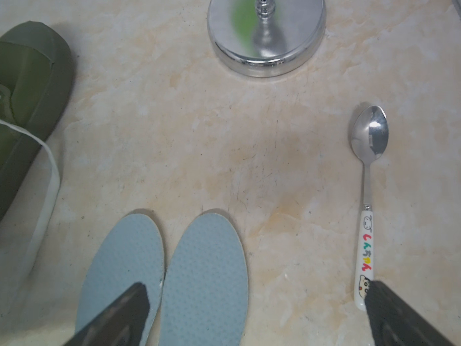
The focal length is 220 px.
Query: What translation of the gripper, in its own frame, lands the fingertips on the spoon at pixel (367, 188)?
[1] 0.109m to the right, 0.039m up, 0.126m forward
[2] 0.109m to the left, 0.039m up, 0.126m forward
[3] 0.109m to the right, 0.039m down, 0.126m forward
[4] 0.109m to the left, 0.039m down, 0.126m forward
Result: [3]
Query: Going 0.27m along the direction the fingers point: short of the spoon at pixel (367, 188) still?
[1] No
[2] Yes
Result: [1]
